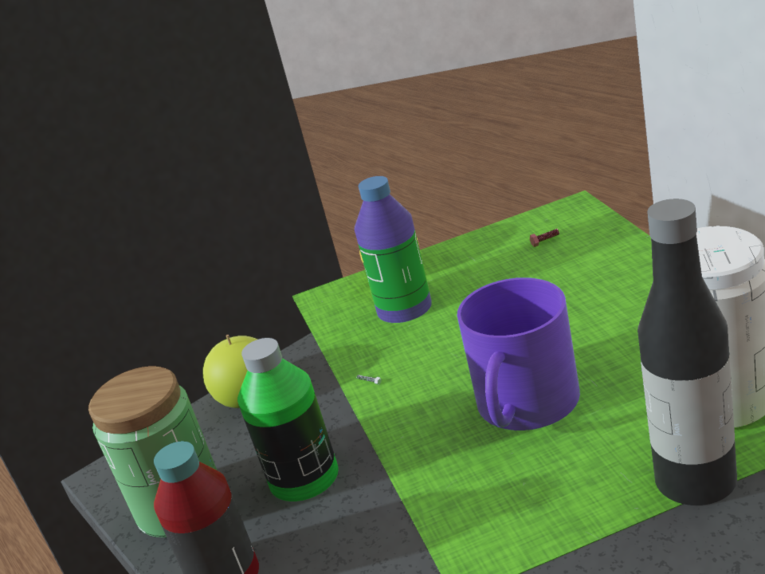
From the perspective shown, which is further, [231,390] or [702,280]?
[231,390]

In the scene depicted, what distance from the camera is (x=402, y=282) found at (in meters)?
1.021

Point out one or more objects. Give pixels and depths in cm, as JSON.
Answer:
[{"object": "bottle", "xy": [200, 515], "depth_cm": 72.0}, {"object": "jar", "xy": [140, 430], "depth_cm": 78.2}]

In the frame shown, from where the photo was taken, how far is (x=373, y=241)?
0.999 metres

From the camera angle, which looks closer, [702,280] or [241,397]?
[702,280]

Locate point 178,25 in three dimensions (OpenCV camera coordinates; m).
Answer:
(-0.257, -0.328, 1.256)

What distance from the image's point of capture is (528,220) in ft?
3.854

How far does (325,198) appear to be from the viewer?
3.085 metres

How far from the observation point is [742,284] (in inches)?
28.81

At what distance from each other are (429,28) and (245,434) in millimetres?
3079

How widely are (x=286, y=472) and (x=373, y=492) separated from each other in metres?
0.074

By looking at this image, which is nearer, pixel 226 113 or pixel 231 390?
pixel 231 390

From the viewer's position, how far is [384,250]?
100.2cm

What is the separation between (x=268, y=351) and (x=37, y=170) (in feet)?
1.820

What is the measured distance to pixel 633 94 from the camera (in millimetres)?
3247

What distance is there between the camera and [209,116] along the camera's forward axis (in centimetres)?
131.7

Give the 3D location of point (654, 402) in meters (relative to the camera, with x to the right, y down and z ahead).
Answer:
(0.192, 0.082, 0.707)

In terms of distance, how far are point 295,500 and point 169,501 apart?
0.145m
